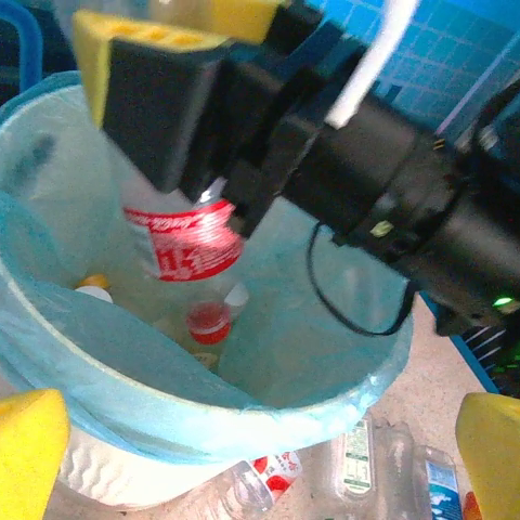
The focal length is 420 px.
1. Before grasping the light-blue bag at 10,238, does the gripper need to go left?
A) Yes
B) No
A) Yes
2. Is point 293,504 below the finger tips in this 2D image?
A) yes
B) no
A) yes
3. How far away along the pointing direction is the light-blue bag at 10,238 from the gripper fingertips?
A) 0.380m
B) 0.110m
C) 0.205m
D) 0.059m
B) 0.110m
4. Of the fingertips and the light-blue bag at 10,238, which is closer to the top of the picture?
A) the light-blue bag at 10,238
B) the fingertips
A) the light-blue bag at 10,238
